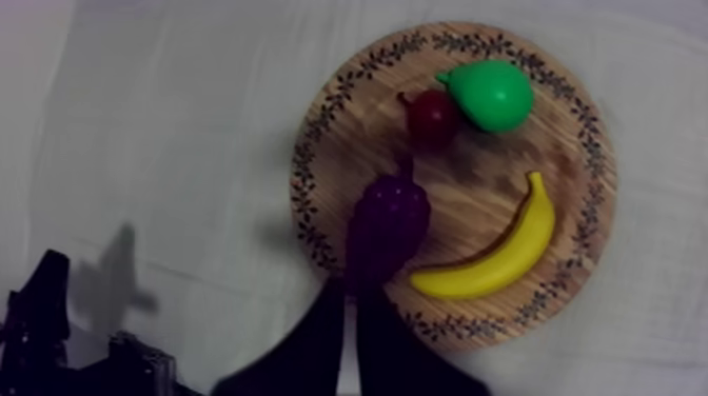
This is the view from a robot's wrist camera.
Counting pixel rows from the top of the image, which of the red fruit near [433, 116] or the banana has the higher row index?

the banana

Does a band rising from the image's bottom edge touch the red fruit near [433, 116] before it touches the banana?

no

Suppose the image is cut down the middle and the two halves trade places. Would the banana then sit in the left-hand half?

yes

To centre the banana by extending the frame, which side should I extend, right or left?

right

